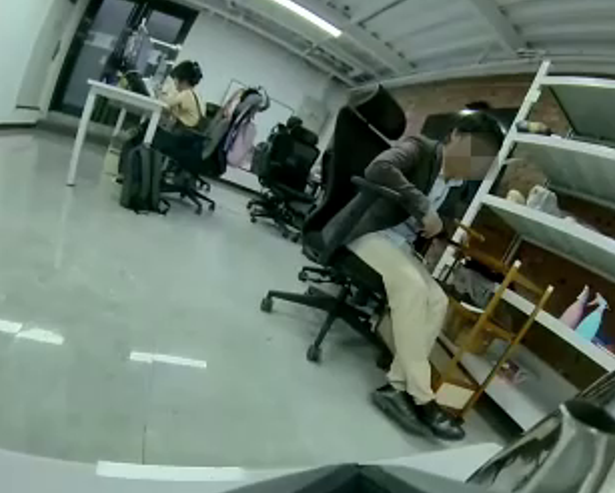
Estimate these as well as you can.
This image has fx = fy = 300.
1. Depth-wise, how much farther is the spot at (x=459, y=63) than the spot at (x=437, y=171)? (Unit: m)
About 2.09 m
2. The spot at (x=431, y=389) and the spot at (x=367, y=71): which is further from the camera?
The spot at (x=367, y=71)
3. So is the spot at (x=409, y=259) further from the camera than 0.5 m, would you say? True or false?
True
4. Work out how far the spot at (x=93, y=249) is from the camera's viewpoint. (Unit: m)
About 1.29 m
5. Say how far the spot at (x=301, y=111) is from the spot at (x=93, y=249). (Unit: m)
About 4.19 m
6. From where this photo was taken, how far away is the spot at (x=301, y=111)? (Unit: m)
About 4.81 m
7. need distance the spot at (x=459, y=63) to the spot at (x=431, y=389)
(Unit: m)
About 3.82 m
